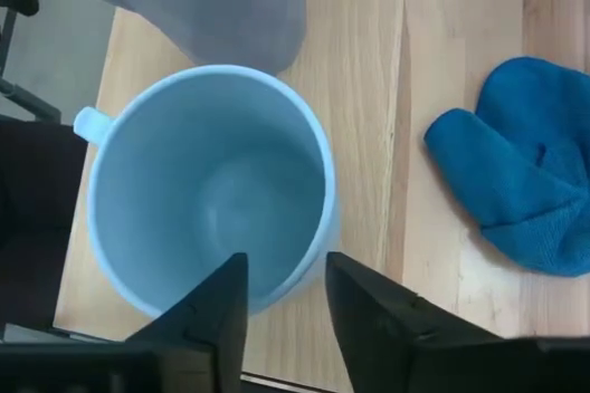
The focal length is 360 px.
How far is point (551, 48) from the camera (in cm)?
31.0
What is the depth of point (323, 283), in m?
0.189
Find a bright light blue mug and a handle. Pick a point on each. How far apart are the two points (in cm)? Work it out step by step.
Bright light blue mug: at (211, 185), depth ≈ 18.0 cm
Handle: at (92, 122), depth ≈ 15.0 cm
Gap across the image ≈ 5.3 cm
Depth gap = 18.0 − 15.0 = 3.0 cm
Total distance = √(gap across the image² + depth gap²) = √(5.3² + 3.0²) = 6.1 cm
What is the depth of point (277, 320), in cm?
19.2
